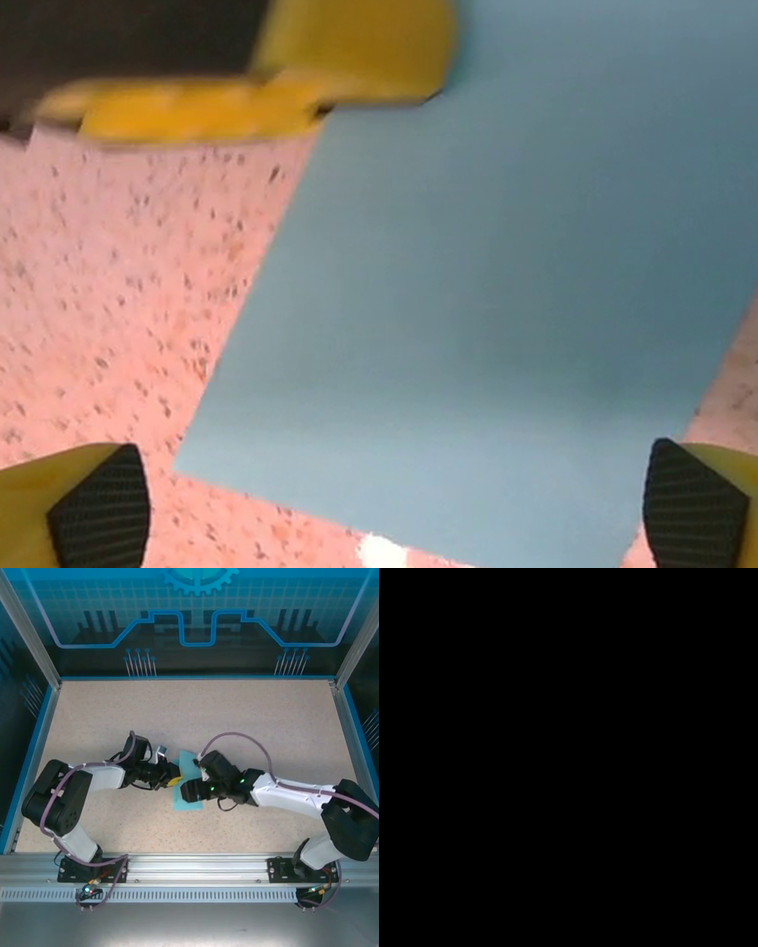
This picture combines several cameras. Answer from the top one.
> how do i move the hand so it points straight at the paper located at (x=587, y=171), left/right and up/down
4.4 cm to the right, 0.8 cm up.
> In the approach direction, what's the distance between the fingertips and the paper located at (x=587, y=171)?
8.3 cm.
